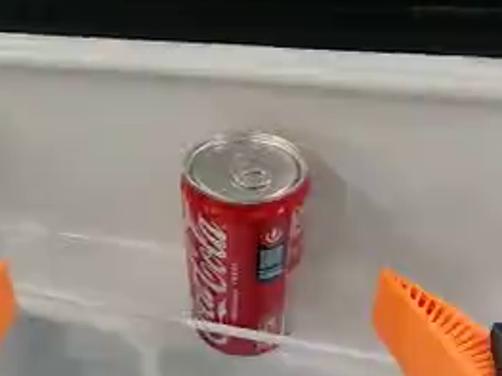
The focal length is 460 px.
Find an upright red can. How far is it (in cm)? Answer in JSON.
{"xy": [239, 250], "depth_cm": 19.0}
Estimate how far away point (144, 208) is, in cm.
27.3
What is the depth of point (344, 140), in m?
0.212
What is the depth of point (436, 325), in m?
0.141
